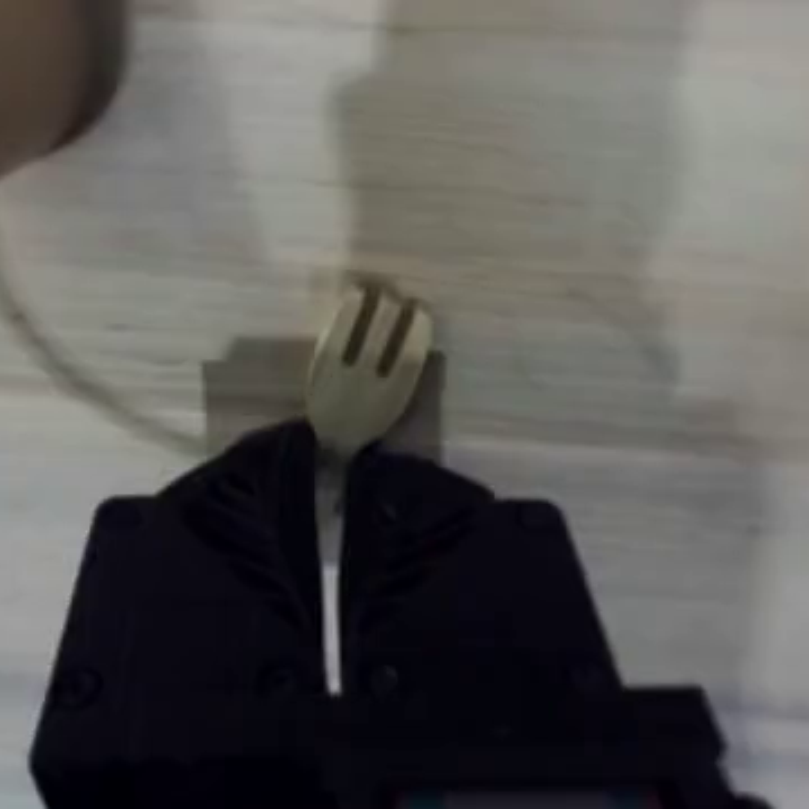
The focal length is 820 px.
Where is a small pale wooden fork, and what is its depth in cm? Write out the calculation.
Pixel: (371, 351)
Endpoints: (316, 354), (414, 392)
Span in the image = √((414 - 316)² + (392 - 354)²) = 105 px
True span ≈ 2.6 cm
Distance = focal length × true span / span in the image = 820 × 2.6 / 105 = 20.3 cm
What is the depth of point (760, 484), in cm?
20.6
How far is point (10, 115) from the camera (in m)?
0.131
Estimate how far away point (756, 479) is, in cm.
20.6
